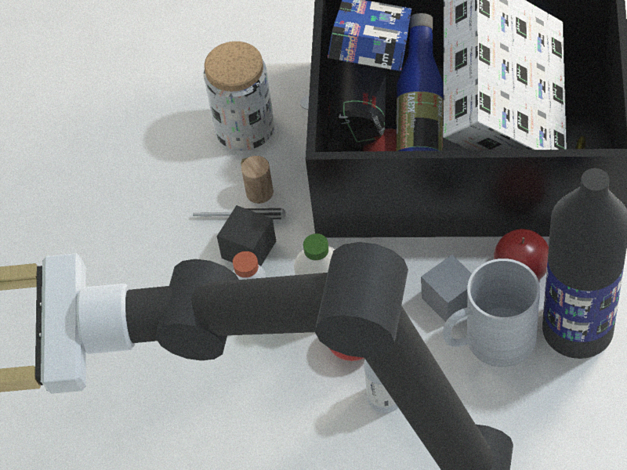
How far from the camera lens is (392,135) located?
2096 mm

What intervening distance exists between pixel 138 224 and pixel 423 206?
0.385 metres

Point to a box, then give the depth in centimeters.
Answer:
(370,34), 198.2 centimeters

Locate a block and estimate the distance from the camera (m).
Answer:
(446,287), 1.982 m

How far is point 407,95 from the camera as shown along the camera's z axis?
2063mm

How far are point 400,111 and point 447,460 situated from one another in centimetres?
59.0

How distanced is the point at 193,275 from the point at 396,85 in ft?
2.281

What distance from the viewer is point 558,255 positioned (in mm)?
1817

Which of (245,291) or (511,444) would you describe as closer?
(245,291)

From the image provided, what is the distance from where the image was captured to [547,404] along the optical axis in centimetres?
193.8

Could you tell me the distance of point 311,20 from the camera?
2.314 metres

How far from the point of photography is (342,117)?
2.051m

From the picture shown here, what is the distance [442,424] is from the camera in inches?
61.72

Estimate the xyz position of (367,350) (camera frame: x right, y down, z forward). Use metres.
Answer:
(0.049, 0.103, 1.440)

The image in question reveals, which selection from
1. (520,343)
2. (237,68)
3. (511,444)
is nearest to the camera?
(511,444)

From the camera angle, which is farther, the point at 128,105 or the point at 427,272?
the point at 128,105

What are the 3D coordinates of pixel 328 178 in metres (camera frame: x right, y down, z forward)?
(0.019, -0.070, 1.990)

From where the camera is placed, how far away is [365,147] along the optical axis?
2.108m

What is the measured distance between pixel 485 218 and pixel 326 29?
1.124 feet
